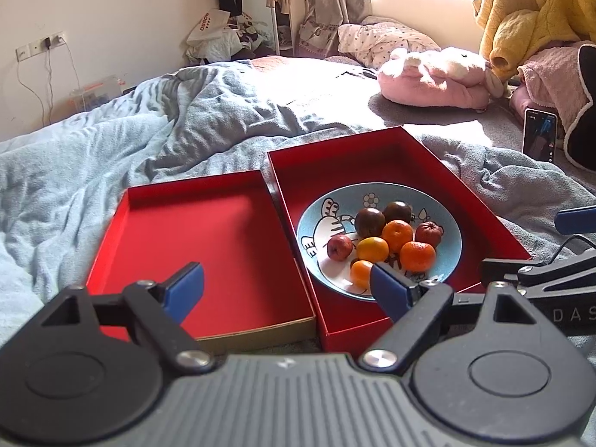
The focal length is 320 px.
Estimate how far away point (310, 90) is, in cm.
107.8
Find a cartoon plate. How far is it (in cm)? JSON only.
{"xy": [331, 214], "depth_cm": 43.0}
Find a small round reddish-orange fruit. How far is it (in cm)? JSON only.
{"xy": [417, 257], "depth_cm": 32.6}
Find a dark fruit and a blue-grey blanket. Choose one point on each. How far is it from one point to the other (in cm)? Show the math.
Dark fruit: at (369, 222), depth ≈ 38.3 cm
Blue-grey blanket: at (23, 222), depth ≈ 41.3 cm
Difference across the image ≈ 56.1 cm
Depth difference = 41.3 − 38.3 = 3.0 cm
Straight-line distance = √(difference across the image² + depth difference²) = √(56.1² + 3.0²) = 56.2 cm
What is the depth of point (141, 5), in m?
1.786
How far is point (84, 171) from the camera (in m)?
0.560
